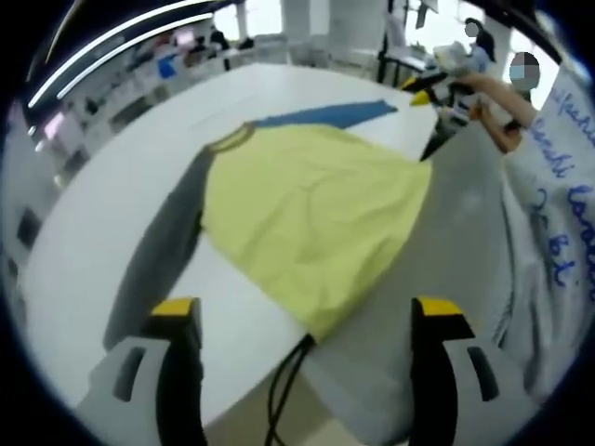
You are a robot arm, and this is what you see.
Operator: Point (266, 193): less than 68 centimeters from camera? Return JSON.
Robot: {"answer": true}
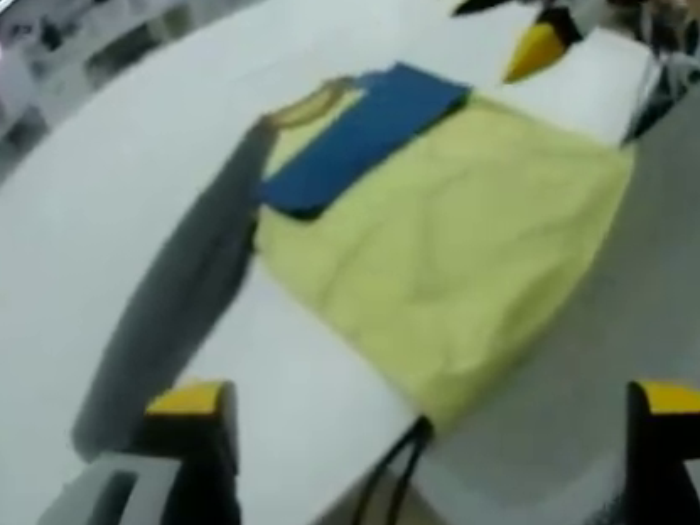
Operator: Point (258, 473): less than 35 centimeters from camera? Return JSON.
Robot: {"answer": true}
